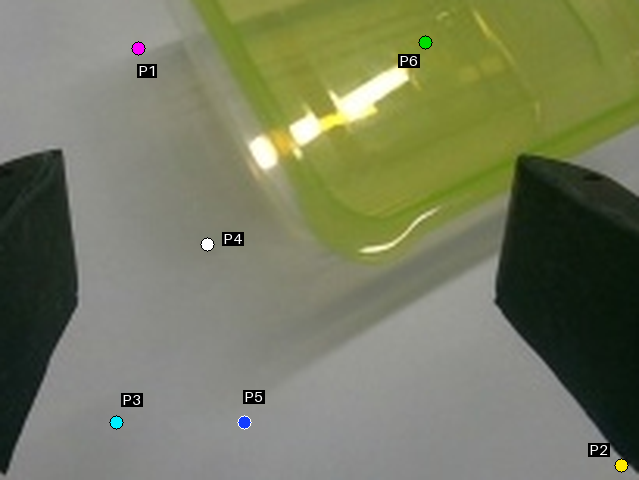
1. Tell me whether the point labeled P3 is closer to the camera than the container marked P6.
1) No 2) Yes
2) Yes
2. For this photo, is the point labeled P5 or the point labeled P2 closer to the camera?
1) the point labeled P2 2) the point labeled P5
2) the point labeled P5
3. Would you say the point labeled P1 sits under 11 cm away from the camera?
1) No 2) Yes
1) No
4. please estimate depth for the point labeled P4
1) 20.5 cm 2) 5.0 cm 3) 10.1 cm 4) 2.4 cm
1) 20.5 cm
